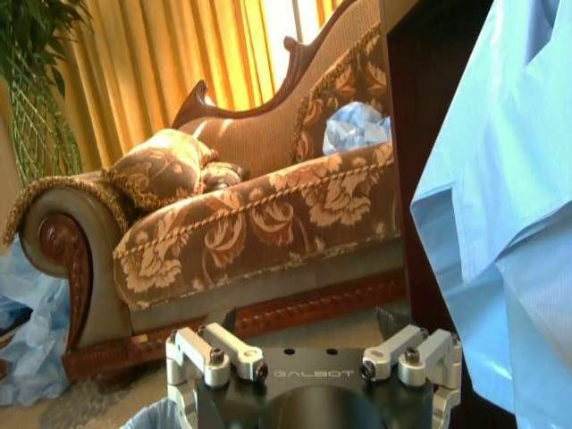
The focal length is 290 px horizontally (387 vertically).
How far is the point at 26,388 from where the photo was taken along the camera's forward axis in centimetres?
110.3

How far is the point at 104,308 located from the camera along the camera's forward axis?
3.317 feet

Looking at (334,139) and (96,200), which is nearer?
(96,200)

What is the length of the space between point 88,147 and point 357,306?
253.4cm

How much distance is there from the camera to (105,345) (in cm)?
103.7

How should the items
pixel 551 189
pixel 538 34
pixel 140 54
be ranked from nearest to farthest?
pixel 551 189
pixel 538 34
pixel 140 54

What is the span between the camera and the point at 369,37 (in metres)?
1.476

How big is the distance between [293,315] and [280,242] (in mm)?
227

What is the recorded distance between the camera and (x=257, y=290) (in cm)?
100.3

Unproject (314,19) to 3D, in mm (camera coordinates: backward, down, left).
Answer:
(-2260, -1175, -197)

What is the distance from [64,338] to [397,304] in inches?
52.51

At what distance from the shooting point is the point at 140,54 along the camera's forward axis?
2406mm

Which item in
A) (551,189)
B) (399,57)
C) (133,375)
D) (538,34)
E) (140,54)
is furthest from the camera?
(140,54)

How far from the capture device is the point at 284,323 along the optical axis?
100.5cm

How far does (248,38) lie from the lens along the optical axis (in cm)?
232.8

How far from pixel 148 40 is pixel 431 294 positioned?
2.609 m

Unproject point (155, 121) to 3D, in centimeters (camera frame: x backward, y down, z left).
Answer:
(-246.0, -62.4, 113.0)

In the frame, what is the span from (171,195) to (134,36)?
1891 mm

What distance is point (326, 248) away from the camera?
881 millimetres

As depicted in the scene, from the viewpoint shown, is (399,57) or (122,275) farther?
(122,275)

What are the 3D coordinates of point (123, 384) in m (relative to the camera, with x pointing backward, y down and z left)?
(-1.097, 0.470, 0.628)

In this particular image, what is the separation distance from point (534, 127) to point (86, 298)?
1.220 m

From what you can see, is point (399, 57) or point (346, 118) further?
point (346, 118)
